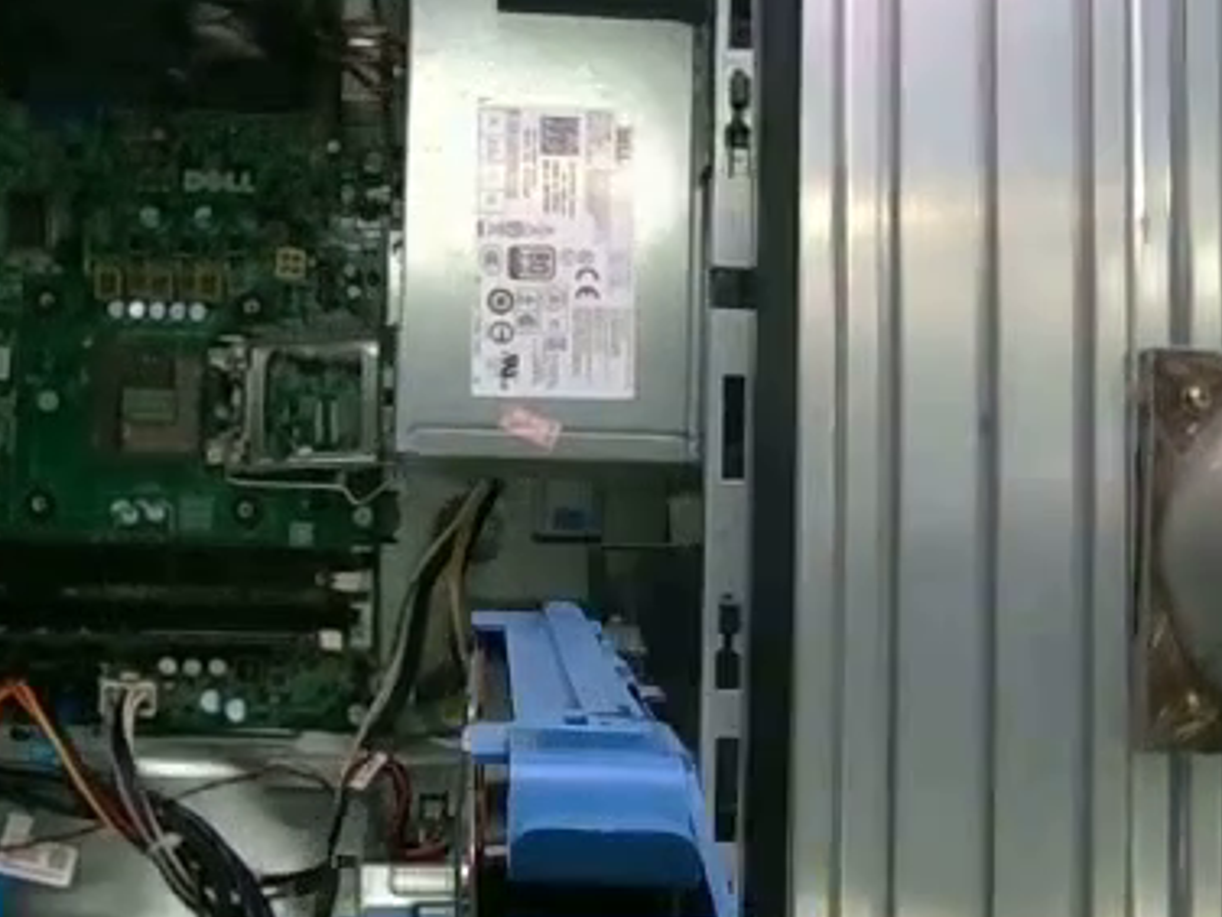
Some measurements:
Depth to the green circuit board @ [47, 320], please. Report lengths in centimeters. From the viewpoint of this photo, the green circuit board @ [47, 320] is 47.3 centimeters away.
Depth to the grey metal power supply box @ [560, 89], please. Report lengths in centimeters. From the viewpoint of this photo, the grey metal power supply box @ [560, 89] is 34.2 centimeters away.
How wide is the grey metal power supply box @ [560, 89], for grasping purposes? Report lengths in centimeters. To grasp the grey metal power supply box @ [560, 89], the gripper must open about 7.8 centimeters.
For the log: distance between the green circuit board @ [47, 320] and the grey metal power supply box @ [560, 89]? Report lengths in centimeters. The direct distance between the green circuit board @ [47, 320] and the grey metal power supply box @ [560, 89] works out to 22.8 centimeters.
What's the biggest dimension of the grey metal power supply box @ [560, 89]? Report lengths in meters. The real-world length of the grey metal power supply box @ [560, 89] comes to approximately 0.119 meters.
